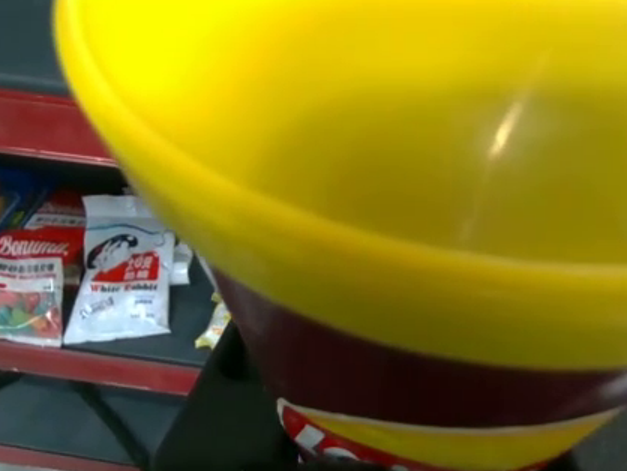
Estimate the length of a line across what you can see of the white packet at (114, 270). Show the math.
Actual span ≈ 11.6 cm
Edge pixels: (85, 269), (170, 274)
Span in the image = √((170 − 85)² + (274 − 269)²) = 85 px
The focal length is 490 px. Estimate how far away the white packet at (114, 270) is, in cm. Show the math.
Distance from the camera = focal length × actual span / span in the image = 490 × 11.6 / 85 = 66.9 cm
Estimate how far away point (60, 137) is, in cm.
31.1
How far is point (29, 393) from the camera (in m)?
1.01
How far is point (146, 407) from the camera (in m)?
1.00
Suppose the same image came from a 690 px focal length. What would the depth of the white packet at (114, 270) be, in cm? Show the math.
Distance from the camera = focal length × actual span / span in the image = 690 × 11.6 / 85 = 94.2 cm
